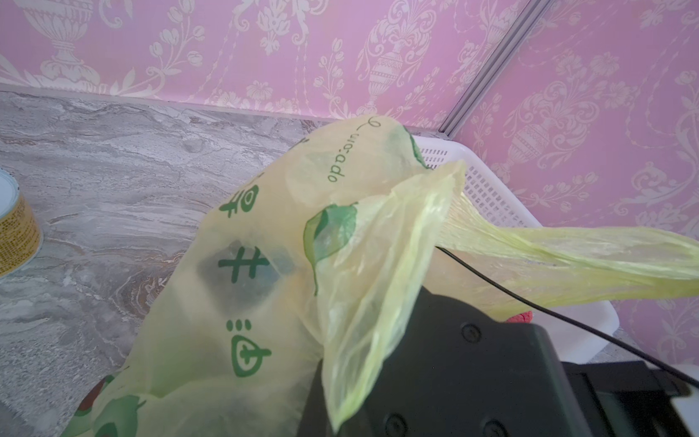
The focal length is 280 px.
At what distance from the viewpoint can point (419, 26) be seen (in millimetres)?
593

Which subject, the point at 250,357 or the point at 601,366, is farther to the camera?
the point at 601,366

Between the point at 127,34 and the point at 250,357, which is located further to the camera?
the point at 127,34

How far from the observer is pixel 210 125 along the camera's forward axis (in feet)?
1.496

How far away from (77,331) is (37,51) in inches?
14.89

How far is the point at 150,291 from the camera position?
0.272m

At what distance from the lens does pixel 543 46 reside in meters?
0.690

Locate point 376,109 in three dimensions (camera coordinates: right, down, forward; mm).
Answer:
(65, -260, 712)

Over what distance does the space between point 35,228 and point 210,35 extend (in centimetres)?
34.4

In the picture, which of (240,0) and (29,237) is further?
(240,0)

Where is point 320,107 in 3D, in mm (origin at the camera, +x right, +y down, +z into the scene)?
(-67, -236, 630)

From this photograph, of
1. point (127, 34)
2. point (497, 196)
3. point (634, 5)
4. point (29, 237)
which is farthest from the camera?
point (634, 5)

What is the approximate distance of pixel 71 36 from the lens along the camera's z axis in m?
0.358

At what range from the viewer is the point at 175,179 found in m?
0.363

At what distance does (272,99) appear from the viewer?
56.0 cm

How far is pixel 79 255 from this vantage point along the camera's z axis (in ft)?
0.867

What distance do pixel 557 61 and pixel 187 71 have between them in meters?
0.796

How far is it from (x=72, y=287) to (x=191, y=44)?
36.6cm

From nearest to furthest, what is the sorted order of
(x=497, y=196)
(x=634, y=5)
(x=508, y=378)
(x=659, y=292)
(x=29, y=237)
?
(x=508, y=378) < (x=659, y=292) < (x=29, y=237) < (x=497, y=196) < (x=634, y=5)

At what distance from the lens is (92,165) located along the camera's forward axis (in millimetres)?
327

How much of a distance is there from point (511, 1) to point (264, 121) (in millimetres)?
625

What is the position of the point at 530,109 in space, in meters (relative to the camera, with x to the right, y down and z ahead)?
(0.455, -0.258, 0.728)

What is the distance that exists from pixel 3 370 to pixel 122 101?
35.4 cm
